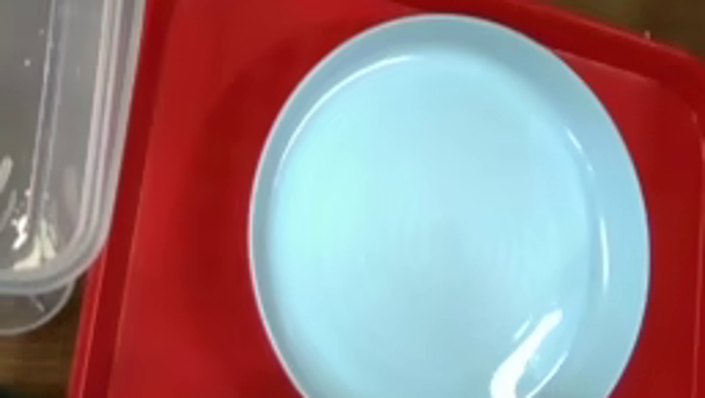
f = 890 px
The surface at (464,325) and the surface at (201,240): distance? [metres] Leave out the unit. 0.116
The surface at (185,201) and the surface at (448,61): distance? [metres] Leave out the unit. 0.128
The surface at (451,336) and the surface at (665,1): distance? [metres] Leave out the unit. 0.211
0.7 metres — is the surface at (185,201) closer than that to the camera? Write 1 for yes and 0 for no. 1
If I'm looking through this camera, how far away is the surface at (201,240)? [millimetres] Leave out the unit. 334
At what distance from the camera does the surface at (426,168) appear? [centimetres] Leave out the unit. 37.3
